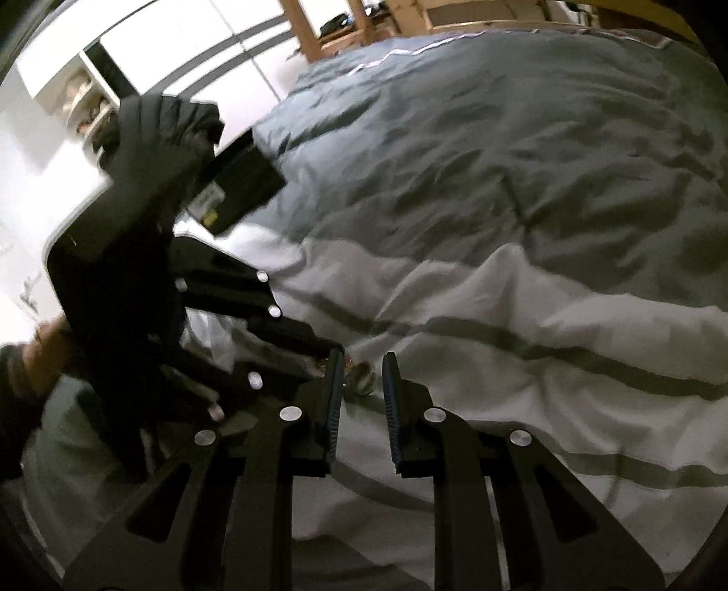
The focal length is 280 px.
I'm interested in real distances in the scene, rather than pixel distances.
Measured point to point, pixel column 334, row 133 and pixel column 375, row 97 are 0.073 meters apart.
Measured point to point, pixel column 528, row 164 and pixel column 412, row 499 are 0.217 meters apart.
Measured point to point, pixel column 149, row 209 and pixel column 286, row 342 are 0.109 meters apart.
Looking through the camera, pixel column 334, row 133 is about 0.312 meters away.
